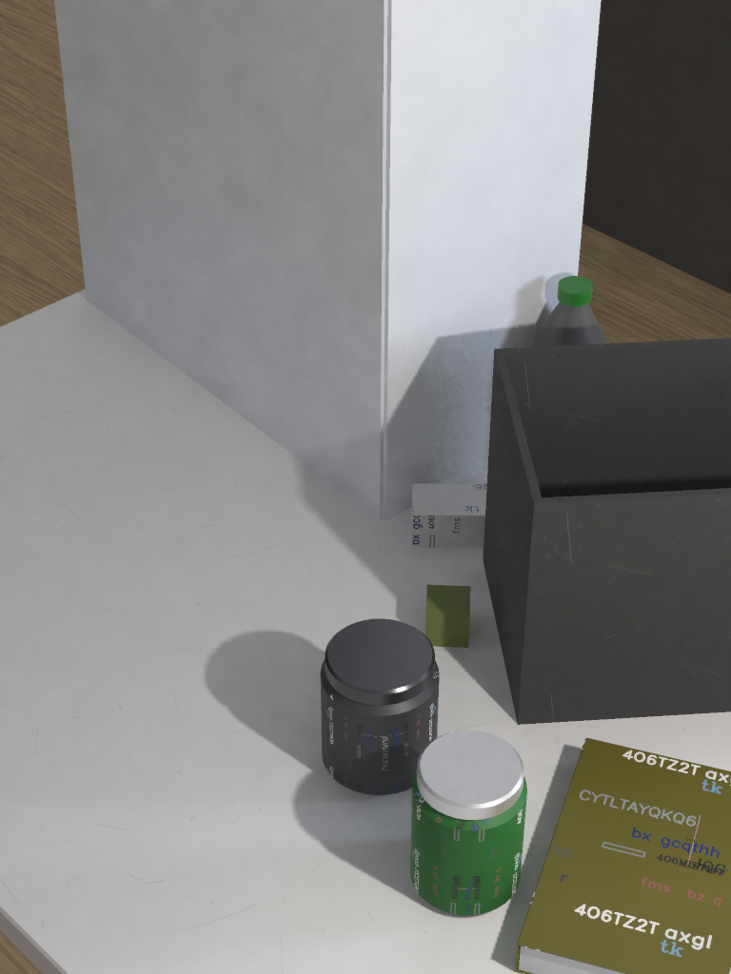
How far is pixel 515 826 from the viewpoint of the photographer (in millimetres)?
1242

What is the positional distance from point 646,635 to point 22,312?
8.131 ft

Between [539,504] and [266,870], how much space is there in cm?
32.8

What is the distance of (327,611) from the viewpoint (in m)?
1.54

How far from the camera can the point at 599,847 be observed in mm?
1295

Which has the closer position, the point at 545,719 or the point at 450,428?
the point at 545,719

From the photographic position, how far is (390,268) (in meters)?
1.48

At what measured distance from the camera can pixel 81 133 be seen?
178.6cm

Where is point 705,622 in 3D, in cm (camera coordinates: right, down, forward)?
(25.7, 10.2, 138.3)

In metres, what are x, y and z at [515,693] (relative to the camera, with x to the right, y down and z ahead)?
(0.118, 0.162, 1.436)

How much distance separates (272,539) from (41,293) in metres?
2.22

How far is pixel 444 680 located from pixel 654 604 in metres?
0.20

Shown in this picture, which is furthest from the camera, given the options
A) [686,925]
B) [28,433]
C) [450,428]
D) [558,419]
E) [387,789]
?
[28,433]

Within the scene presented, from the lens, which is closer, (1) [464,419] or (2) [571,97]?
(2) [571,97]

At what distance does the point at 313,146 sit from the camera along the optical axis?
1.48m

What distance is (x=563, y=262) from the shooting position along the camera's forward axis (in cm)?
162.0

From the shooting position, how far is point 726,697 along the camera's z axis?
143.4cm

